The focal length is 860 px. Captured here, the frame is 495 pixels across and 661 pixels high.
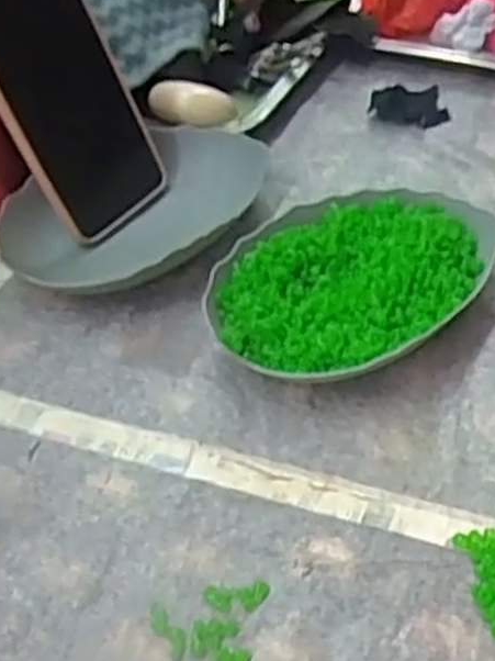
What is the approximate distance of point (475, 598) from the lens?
34.1cm

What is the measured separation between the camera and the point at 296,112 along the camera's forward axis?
623mm

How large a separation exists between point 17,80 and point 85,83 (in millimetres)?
38

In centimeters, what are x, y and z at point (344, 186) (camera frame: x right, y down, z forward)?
(6.2, -9.0, 55.9)

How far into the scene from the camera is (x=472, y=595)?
342 millimetres

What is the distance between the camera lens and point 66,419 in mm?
447

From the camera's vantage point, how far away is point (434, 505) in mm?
380

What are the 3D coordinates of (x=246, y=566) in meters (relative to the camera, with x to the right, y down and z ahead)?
(-0.001, 0.103, 0.370)

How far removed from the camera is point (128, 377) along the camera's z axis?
18.25 inches

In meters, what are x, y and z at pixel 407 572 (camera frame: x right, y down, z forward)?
(0.069, 0.104, 0.356)

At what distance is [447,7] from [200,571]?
0.49 m

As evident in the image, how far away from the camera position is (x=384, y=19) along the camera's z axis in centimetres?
67.1

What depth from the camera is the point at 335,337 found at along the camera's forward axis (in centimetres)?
42.8

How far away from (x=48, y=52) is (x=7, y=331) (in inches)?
6.23

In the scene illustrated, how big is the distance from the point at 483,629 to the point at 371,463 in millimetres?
98

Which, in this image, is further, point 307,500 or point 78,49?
point 78,49

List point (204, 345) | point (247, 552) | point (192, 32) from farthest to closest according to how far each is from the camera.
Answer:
point (192, 32) → point (204, 345) → point (247, 552)

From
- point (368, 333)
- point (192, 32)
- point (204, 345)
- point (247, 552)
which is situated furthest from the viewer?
point (192, 32)

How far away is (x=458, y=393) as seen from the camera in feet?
1.39

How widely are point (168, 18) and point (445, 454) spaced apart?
38.1cm

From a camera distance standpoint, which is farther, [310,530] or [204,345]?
[204,345]

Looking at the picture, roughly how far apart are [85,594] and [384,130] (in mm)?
374

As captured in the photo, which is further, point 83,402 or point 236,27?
point 236,27
